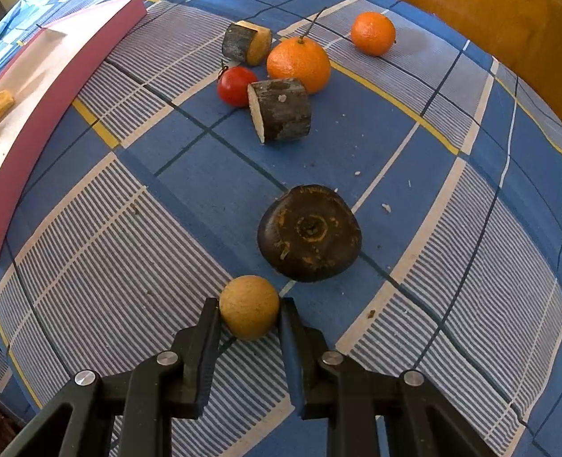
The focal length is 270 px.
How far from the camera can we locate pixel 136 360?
0.352 ft

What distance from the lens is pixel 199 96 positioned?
0.16 m

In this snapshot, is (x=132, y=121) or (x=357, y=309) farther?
(x=132, y=121)

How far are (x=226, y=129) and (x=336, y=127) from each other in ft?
0.22

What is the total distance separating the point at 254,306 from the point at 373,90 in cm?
16.3

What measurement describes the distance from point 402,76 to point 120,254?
0.23 meters

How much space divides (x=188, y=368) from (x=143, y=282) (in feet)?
0.22

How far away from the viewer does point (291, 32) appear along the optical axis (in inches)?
7.47

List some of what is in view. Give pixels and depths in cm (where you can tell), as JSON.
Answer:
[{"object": "dark brown water chestnut", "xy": [310, 232]}, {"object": "red tomato", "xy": [237, 85], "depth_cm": 14.2}, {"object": "blue checked cloth", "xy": [455, 234], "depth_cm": 13.7}, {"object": "small round tan fruit", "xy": [249, 307], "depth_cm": 10.3}]

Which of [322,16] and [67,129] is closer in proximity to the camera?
[67,129]

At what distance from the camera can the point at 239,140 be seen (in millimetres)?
151

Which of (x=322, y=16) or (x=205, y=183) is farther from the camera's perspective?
(x=322, y=16)

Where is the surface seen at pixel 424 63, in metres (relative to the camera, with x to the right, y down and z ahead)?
(0.131, -0.143, 0.185)

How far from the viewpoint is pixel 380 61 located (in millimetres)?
182

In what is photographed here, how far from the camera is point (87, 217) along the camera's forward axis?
0.423ft

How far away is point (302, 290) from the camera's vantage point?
0.12m

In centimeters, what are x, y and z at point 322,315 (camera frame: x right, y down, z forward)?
(2.0, 4.0, 12.1)

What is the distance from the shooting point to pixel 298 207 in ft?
0.38
